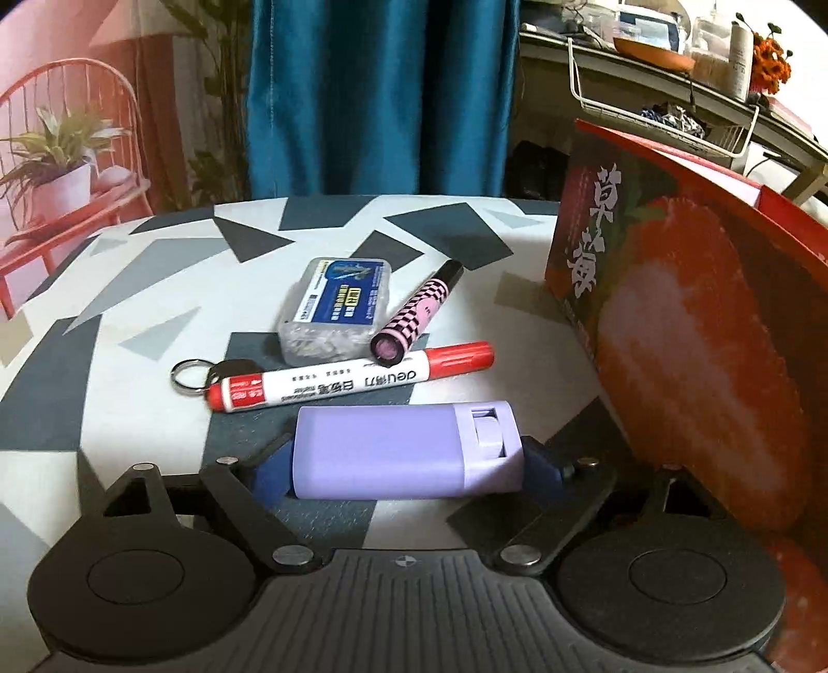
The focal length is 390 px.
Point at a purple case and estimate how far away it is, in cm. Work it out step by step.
Location: (407, 450)
Edges: (292, 455), (522, 448)
Size in pixels = √((522 - 292)² + (455 - 448)²) = 230 px
Real size ≈ 7.9 cm
Distance = focal length × real size / size in pixels = 390 × 7.9 / 230 = 13.4 cm
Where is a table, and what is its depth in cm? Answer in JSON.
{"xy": [154, 289], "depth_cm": 25.4}
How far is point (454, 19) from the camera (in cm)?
32.8
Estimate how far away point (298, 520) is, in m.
0.13
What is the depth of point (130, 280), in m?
0.26
